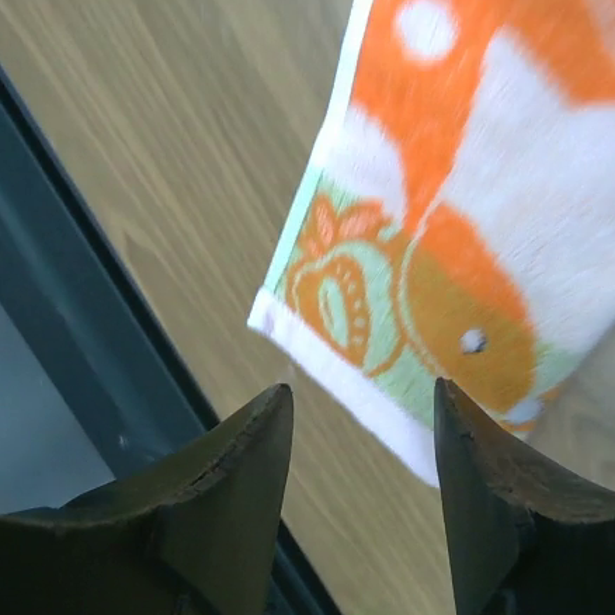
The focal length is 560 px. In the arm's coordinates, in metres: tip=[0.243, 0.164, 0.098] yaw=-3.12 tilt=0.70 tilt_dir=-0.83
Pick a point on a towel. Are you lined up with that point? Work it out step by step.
Towel: at (530, 139)
Spot straight below the gripper: (447, 323)
Error right in the picture ≈ 0.024 m
Error up in the picture ≈ 0.062 m
Picture right, in the arm's axes = (cos(yaw), sin(yaw)) = (cos(-3.12), sin(-3.12)) = (-1.000, -0.022)
Picture up, in the arm's axes = (-sin(yaw), cos(yaw)) = (0.022, -1.000)
Move = error right * picture right + error up * picture up = 0.024 * (-1.000, -0.022) + 0.062 * (0.022, -1.000) = (-0.023, -0.063) m
New position = tip + move = (0.243, 0.164) + (-0.023, -0.063) = (0.220, 0.101) m
Distance to move = sqrt((-0.023)^2 + (-0.063)^2) = 0.067 m
Lined up (within 0.02 m)? 0.067 >= 0.02, so no
